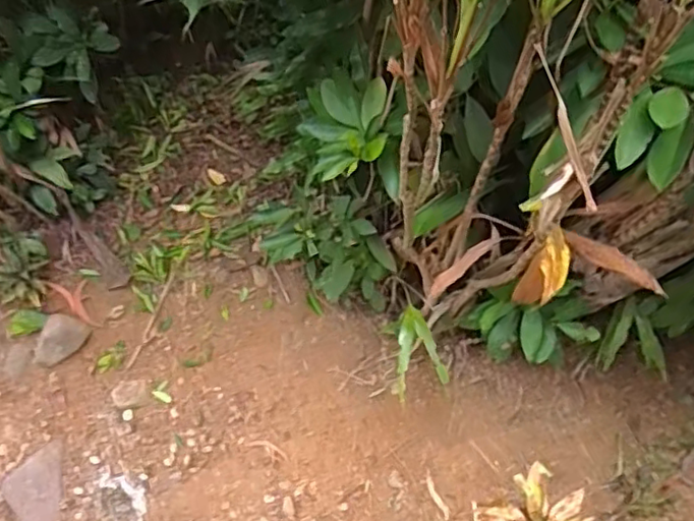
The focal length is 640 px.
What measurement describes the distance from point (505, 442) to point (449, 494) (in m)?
0.165

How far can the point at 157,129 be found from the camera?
5.532 feet

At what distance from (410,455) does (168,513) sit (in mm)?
511

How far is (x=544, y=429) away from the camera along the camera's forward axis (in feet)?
4.547

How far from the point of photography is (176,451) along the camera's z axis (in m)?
1.346

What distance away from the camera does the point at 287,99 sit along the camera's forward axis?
141.1 cm

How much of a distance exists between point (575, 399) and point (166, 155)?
1.138 metres

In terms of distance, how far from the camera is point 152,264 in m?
1.514

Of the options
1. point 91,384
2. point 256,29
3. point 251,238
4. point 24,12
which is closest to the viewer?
point 24,12

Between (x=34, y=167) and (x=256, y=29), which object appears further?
(x=256, y=29)

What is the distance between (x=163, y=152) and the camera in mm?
1646

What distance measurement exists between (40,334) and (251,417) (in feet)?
1.679

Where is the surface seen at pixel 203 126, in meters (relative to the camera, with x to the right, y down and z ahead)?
(-0.388, -0.360, 1.715)

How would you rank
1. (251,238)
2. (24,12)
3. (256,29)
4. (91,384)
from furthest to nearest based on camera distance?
(256,29) > (251,238) > (91,384) > (24,12)

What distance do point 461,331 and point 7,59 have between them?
113.1 cm

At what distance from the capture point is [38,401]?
137.9 cm

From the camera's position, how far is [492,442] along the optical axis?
1.383 metres

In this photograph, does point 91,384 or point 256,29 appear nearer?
point 91,384

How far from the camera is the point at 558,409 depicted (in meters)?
1.401

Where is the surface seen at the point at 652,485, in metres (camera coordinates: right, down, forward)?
(0.628, 0.464, 1.353)

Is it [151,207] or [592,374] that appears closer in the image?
[592,374]

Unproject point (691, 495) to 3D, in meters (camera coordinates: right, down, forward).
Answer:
(0.709, 0.484, 1.360)

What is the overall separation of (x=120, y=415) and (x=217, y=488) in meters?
0.264
